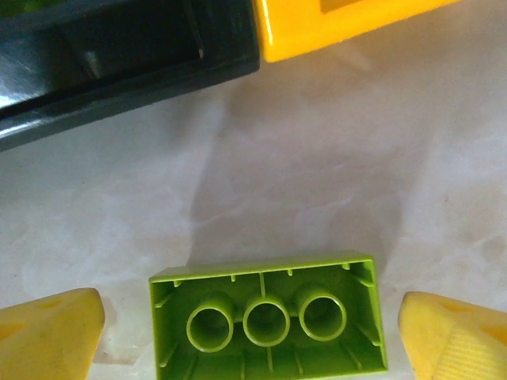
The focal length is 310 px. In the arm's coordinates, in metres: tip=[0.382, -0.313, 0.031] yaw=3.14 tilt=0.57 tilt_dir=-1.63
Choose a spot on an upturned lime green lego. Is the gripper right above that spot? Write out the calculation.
Upturned lime green lego: at (268, 321)
Spot straight below the gripper: (250, 306)
Offset right in the picture ≈ 0.006 m
Offset up in the picture ≈ -0.005 m
Picture right, in the arm's axes = (cos(yaw), sin(yaw)) = (cos(3.14), sin(3.14)) = (-1.000, 0.002)
Picture up, in the arm's axes = (-sin(yaw), cos(yaw)) = (-0.002, -1.000)
Move = offset right × picture right + offset up × picture up = 0.006 × (-1.000, 0.002) + (-0.005) × (-0.002, -1.000) = (-0.006, 0.005) m
Goal = tip + move = (0.382, -0.313) + (-0.006, 0.005) = (0.376, -0.308) m
Distance to move = √((-0.006)² + 0.005²) = 0.008 m
Lined up (within 0.02 m)? 0.008 < 0.02, so yes
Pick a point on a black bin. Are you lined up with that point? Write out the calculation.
Black bin: at (118, 55)
Spot straight below the gripper: (250, 306)
Offset right in the picture ≈ -0.034 m
Offset up in the picture ≈ 0.066 m
Picture right, in the arm's axes = (cos(yaw), sin(yaw)) = (cos(3.14), sin(3.14)) = (-1.000, 0.002)
Picture up, in the arm's axes = (-sin(yaw), cos(yaw)) = (-0.002, -1.000)
Move = offset right × picture right + offset up × picture up = -0.034 × (-1.000, 0.002) + 0.066 × (-0.002, -1.000) = (0.034, -0.066) m
Goal = tip + move = (0.382, -0.313) + (0.034, -0.066) = (0.416, -0.379) m
Distance to move = √(0.034² + (-0.066)²) = 0.074 m
Lined up (within 0.02 m)? 0.074 ≥ 0.02, so no
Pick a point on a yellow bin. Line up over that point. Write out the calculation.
Yellow bin: at (333, 24)
Spot straight below the gripper: (250, 306)
Offset right in the picture ≈ 0.021 m
Offset up in the picture ≈ 0.077 m
Picture right, in the arm's axes = (cos(yaw), sin(yaw)) = (cos(3.14), sin(3.14)) = (-1.000, 0.002)
Picture up, in the arm's axes = (-sin(yaw), cos(yaw)) = (-0.002, -1.000)
Move = offset right × picture right + offset up × picture up = 0.021 × (-1.000, 0.002) + 0.077 × (-0.002, -1.000) = (-0.021, -0.077) m
Goal = tip + move = (0.382, -0.313) + (-0.021, -0.077) = (0.361, -0.390) m
Distance to move = √((-0.021)² + (-0.077)²) = 0.080 m
Already lined up (within 0.02 m)? 0.080 ≥ 0.02, so no
